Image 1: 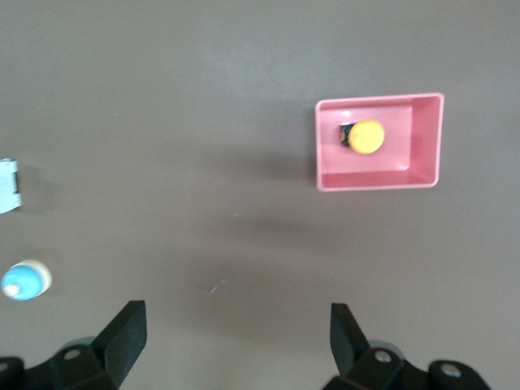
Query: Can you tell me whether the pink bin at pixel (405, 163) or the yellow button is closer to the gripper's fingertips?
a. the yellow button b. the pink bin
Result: a
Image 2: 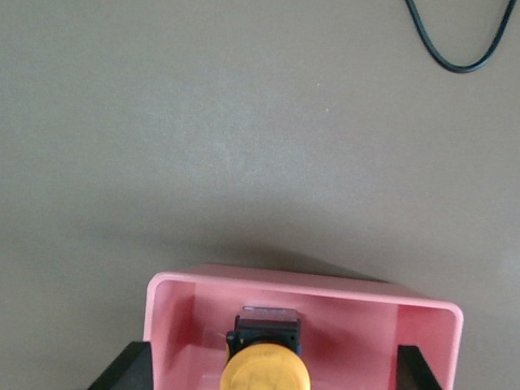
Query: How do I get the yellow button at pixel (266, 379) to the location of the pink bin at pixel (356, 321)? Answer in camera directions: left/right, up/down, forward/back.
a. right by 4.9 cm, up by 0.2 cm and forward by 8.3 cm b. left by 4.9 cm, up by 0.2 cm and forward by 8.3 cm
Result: a
